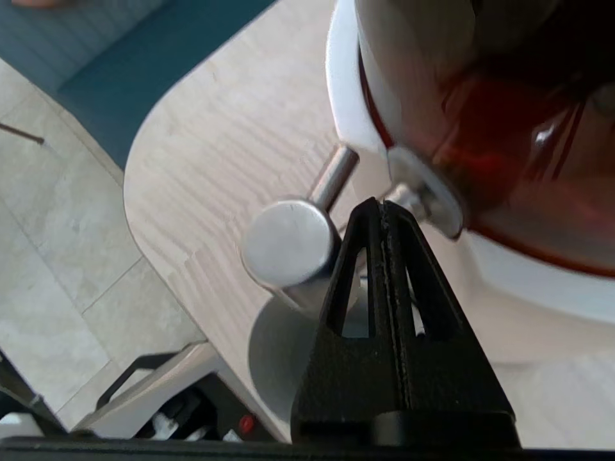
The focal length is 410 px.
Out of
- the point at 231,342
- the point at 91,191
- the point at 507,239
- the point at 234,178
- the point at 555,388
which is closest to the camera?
the point at 507,239

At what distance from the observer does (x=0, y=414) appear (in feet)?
1.56

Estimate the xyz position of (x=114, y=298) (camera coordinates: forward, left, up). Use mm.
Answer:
(1334, 597, -212)

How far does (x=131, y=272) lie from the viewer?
1.35 metres

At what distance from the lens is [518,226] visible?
118mm

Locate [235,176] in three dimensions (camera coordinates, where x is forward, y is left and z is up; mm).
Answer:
(441, 75, 57)

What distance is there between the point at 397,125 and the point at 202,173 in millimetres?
354

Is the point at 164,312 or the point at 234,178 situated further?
the point at 164,312

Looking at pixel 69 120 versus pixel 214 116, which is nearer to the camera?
pixel 214 116

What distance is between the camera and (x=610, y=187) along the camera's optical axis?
0.09m

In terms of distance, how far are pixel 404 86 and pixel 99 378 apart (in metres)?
1.39

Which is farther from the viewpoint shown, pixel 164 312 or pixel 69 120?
pixel 69 120

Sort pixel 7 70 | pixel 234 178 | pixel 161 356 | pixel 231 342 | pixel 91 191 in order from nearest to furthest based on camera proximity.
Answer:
pixel 231 342, pixel 234 178, pixel 161 356, pixel 91 191, pixel 7 70

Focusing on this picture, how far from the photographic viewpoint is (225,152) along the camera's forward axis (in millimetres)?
455

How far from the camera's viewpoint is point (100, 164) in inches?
60.92

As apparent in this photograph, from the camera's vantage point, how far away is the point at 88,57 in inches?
41.08

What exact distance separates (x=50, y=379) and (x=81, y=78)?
0.89m

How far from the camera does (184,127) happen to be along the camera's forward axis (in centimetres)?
48.0

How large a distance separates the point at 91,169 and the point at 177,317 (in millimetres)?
686

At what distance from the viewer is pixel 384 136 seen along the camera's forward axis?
14.1cm

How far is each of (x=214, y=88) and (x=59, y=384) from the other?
119.1cm

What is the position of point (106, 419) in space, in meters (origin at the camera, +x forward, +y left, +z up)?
(0.932, 0.438, -0.413)

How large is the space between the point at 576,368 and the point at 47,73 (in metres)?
1.19
